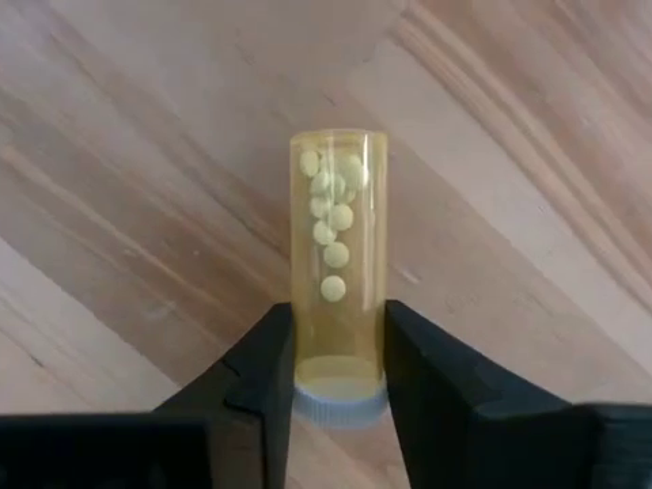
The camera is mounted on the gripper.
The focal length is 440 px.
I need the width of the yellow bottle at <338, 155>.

Around 2.1 cm.

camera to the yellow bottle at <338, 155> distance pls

Around 10.0 cm.

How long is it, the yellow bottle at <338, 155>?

Around 6.7 cm.

